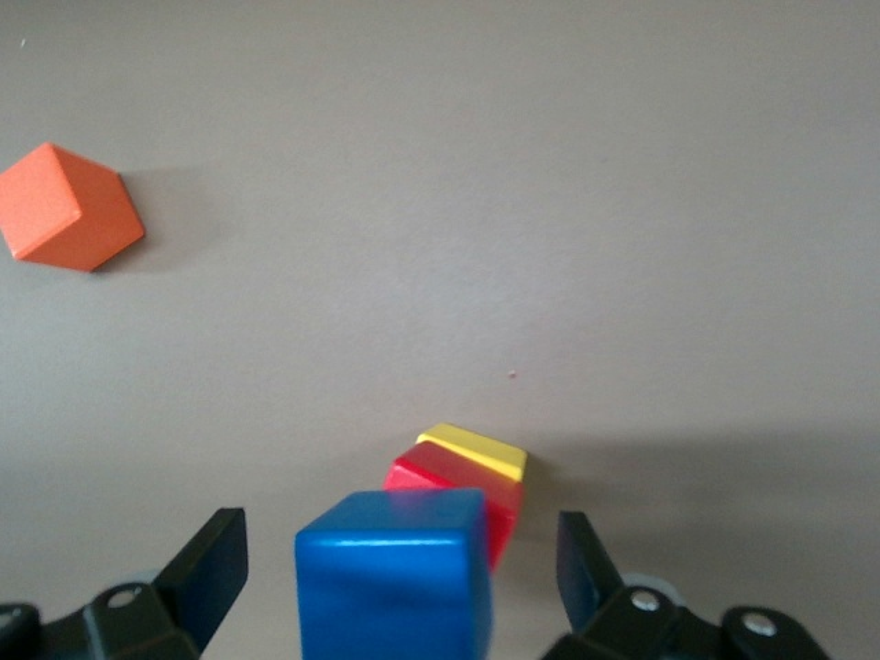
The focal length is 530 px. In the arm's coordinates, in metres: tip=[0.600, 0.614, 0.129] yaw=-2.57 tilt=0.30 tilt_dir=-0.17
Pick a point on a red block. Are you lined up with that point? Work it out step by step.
Red block: at (453, 484)
Spot straight below the gripper: (408, 525)
Gap right in the image: about 0.007 m
Gap up in the image: about 0.006 m
Image right, in the arm's axes = (cos(yaw), sin(yaw)) = (cos(-2.57), sin(-2.57)) = (-0.841, -0.541)
Image up, in the arm's axes = (-sin(yaw), cos(yaw)) = (0.541, -0.841)
Move = gap right * image right + gap up * image up = 0.007 * (-0.841, -0.541) + 0.006 * (0.541, -0.841) = (-0.003, -0.009) m
New position = tip + move = (0.600, 0.614) + (-0.003, -0.009) = (0.597, 0.605) m
Length of the move = sqrt((-0.003)^2 + (-0.009)^2) = 0.009 m
Lined up (within 0.02 m)? 0.009 < 0.02, so yes
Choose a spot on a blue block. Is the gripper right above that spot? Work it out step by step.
Blue block: at (395, 571)
Spot straight below the gripper: (408, 525)
Gap right in the image: about 0.005 m (as if seen from straight overhead; perspective puts the point's pixel left of the landing spot)
Gap up in the image: about -0.004 m
Image right, in the arm's axes = (cos(yaw), sin(yaw)) = (cos(-2.57), sin(-2.57)) = (-0.841, -0.541)
Image up, in the arm's axes = (-sin(yaw), cos(yaw)) = (0.541, -0.841)
Move = gap right * image right + gap up * image up = 0.005 * (-0.841, -0.541) + (-0.004) * (0.541, -0.841) = (-0.006, 0.001) m
New position = tip + move = (0.600, 0.614) + (-0.006, 0.001) = (0.594, 0.615) m
Length of the move = sqrt((-0.006)^2 + 0.001^2) = 0.006 m
Lined up (within 0.02 m)? 0.006 < 0.02, so yes
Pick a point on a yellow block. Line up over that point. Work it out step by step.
Yellow block: at (473, 450)
Spot straight below the gripper: (408, 525)
Gap right in the image: about 0.006 m
Gap up in the image: about 0.011 m
Image right, in the arm's axes = (cos(yaw), sin(yaw)) = (cos(-2.57), sin(-2.57)) = (-0.841, -0.541)
Image up, in the arm's axes = (-sin(yaw), cos(yaw)) = (0.541, -0.841)
Move = gap right * image right + gap up * image up = 0.006 * (-0.841, -0.541) + 0.011 * (0.541, -0.841) = (0.001, -0.012) m
New position = tip + move = (0.600, 0.614) + (0.001, -0.012) = (0.601, 0.602) m
Length of the move = sqrt(0.001^2 + (-0.012)^2) = 0.012 m
Already lined up (within 0.02 m)? 0.012 < 0.02, so yes
